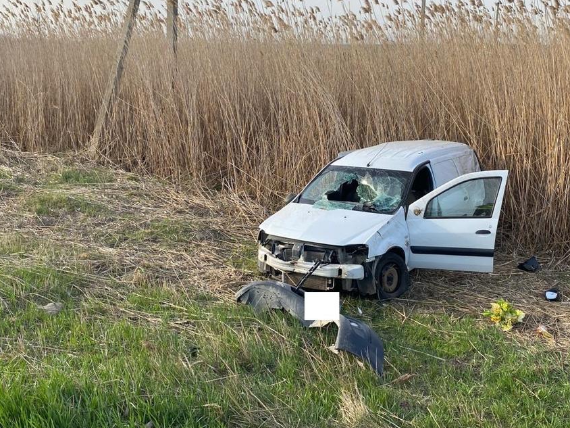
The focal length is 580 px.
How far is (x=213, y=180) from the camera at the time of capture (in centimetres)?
844

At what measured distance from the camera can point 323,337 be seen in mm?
3948

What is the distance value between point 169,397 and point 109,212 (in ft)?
15.0

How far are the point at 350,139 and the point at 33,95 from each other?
18.5 feet

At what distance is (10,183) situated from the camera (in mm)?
8172

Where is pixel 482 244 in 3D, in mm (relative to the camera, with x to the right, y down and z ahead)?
(1708, 263, 4947)

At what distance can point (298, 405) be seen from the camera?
10.3ft

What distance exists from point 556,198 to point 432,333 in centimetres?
280

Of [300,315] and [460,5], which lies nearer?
[300,315]

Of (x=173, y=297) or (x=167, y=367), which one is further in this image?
(x=173, y=297)

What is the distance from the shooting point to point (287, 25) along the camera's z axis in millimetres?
8202

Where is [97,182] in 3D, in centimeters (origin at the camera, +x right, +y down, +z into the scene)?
(-263, -44, 839)

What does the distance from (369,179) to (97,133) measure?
5490 millimetres

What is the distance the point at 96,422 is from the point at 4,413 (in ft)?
1.27

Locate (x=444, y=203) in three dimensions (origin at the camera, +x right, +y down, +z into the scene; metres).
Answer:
(1.44, -0.10, 5.19)

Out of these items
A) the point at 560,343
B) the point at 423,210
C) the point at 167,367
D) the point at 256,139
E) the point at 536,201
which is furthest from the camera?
the point at 256,139

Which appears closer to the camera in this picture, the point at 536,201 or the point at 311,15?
the point at 536,201

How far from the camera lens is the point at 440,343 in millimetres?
4112

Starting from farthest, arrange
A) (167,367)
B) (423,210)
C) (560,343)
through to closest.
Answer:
(423,210), (560,343), (167,367)

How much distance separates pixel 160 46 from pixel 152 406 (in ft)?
23.6

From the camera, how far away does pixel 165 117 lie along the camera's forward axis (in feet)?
28.2

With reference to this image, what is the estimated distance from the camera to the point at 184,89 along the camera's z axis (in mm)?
8414

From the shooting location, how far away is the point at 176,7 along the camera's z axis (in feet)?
29.4
